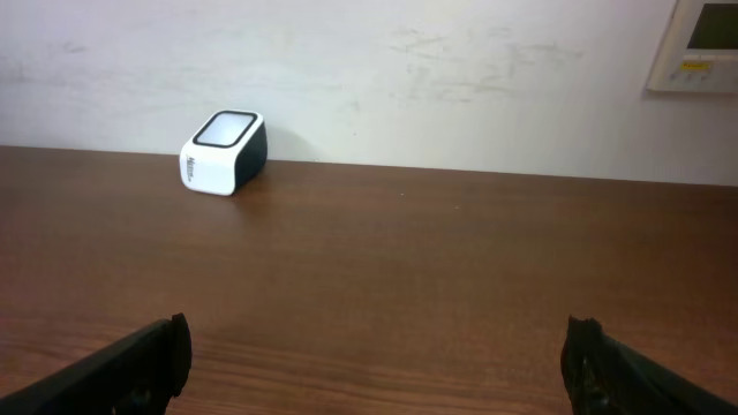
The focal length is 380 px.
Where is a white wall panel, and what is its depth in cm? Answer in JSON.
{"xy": [698, 45], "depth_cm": 48.6}
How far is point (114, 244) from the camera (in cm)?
42.2
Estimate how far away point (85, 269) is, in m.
0.384
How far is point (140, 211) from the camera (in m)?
0.490
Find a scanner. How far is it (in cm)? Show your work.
Position in the image: (225, 152)
Opposite edges: (180, 153), (266, 153)
Size in the image = 266 - 180 = 86 px
Physical size ~ 12.4 cm
Depth = focal length * physical size / size in the image = 380 * 12.4 / 86 = 54.8 cm
